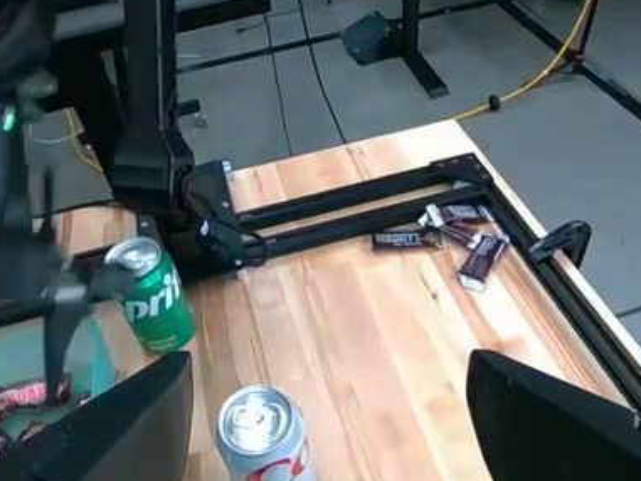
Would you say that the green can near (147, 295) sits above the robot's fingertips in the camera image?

Yes.

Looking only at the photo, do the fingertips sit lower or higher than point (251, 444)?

Higher.

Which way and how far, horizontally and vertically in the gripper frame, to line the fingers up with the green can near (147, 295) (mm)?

141 millimetres left / 137 millimetres down.

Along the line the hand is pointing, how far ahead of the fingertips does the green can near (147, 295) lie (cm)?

37.6 centimetres.

